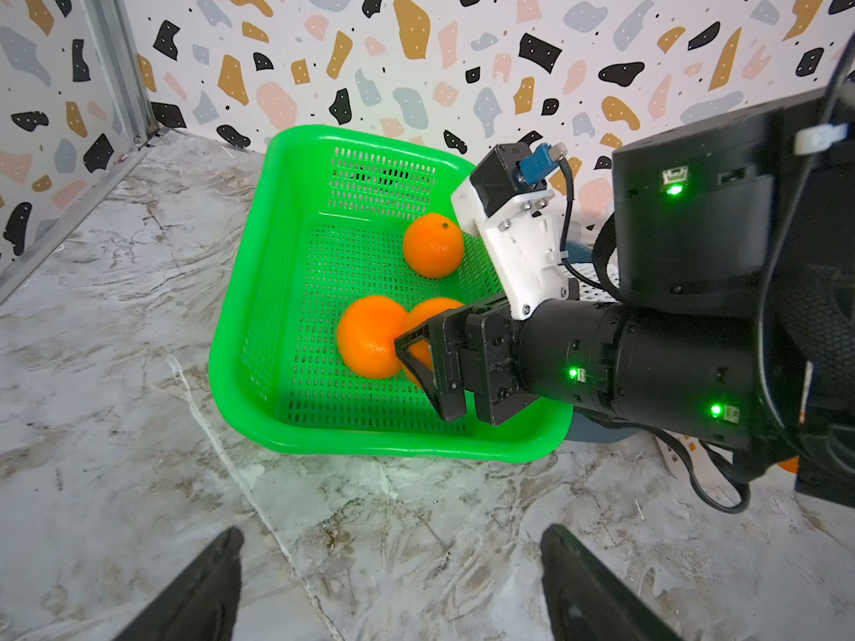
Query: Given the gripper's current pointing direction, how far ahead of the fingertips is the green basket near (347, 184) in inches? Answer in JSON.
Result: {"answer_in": 16.5}
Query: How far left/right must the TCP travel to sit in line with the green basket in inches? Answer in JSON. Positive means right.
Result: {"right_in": -2.1}
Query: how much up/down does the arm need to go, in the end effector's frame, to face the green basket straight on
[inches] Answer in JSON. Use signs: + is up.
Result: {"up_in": 1.7}
